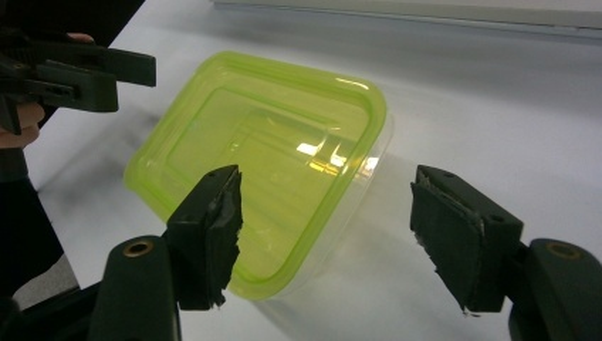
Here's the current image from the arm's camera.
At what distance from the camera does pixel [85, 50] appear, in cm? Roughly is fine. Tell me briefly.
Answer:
Measured from the camera, pixel [85, 50] is 23 cm away.
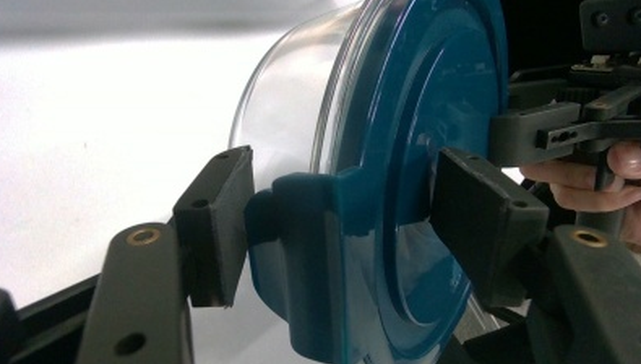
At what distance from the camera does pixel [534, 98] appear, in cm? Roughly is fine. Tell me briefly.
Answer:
Measured from the camera, pixel [534, 98] is 21 cm away.
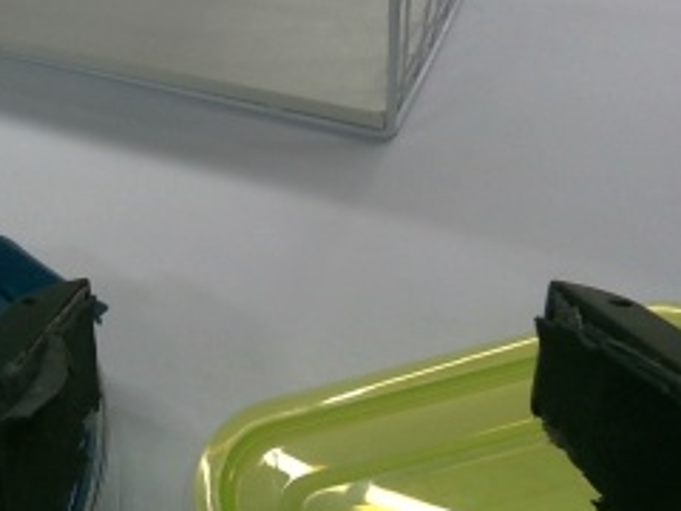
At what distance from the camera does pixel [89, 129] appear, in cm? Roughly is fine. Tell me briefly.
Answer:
Measured from the camera, pixel [89, 129] is 31 cm away.
